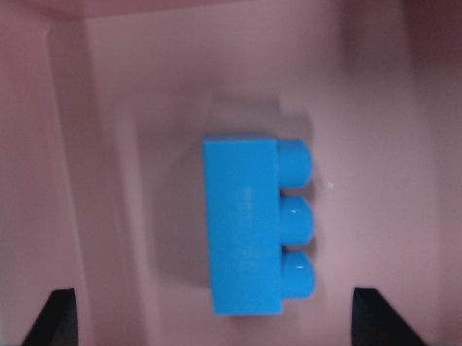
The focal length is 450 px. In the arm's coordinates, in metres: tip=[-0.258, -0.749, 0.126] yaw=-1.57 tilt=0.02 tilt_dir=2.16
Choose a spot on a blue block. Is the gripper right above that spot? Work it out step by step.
Blue block: at (253, 222)
Where the gripper would land: (206, 213)
Gap right in the picture ≈ 0.026 m
Gap up in the picture ≈ -0.005 m
Picture right, in the arm's axes = (cos(yaw), sin(yaw)) = (cos(-1.57), sin(-1.57)) = (0.001, -1.000)
Picture up, in the arm's axes = (-sin(yaw), cos(yaw)) = (1.000, 0.001)
Move = gap right × picture right + gap up × picture up = 0.026 × (0.001, -1.000) + (-0.005) × (1.000, 0.001) = (-0.005, -0.026) m
New position = tip + move = (-0.258, -0.749) + (-0.005, -0.026) = (-0.263, -0.775) m
Distance to move = √((-0.005)² + (-0.026)²) = 0.026 m
Lined up (within 0.02 m)? 0.026 ≥ 0.02, so no
